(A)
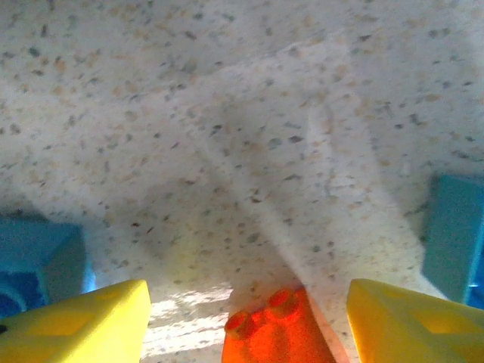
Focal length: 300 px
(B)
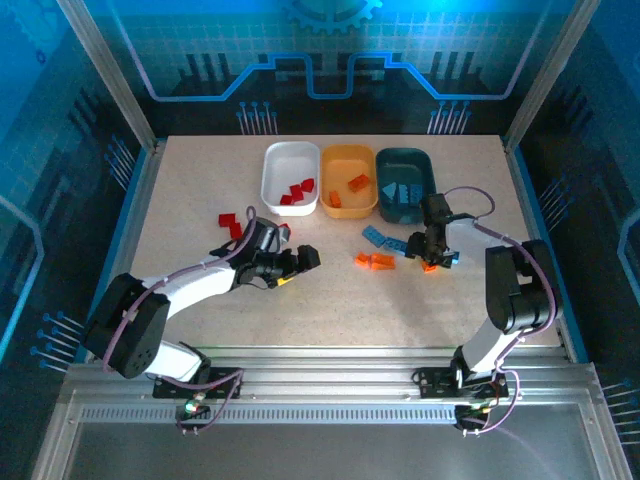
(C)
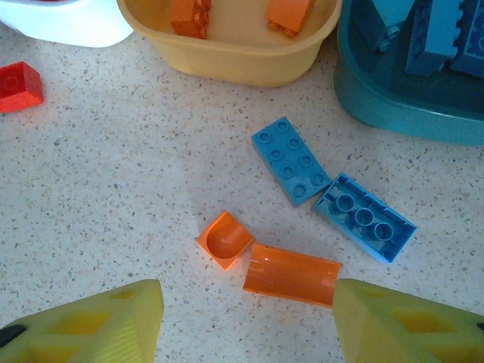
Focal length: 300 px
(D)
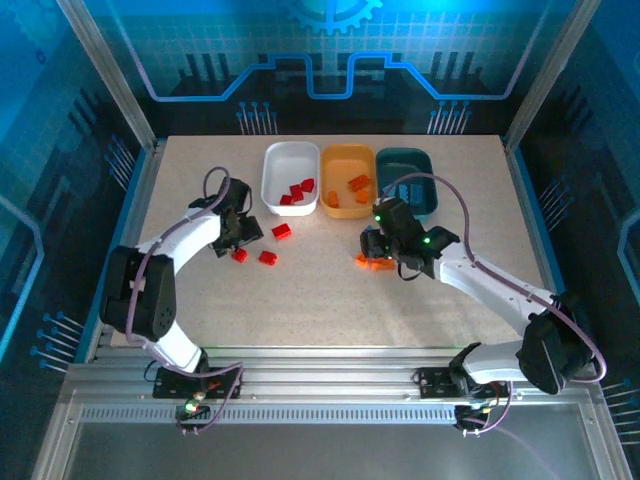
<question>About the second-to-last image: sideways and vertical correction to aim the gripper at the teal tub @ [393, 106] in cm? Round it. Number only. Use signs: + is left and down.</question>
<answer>-9, -4</answer>
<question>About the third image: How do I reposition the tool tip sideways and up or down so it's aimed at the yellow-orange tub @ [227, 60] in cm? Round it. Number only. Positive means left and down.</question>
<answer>+1, -6</answer>
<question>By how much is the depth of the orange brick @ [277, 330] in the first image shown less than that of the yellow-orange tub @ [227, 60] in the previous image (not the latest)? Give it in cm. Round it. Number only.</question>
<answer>12</answer>
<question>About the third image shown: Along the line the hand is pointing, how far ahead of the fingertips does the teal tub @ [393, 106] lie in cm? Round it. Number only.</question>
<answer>12</answer>
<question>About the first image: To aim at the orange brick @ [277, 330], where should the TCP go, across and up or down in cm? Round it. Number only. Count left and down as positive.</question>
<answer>-1, +1</answer>
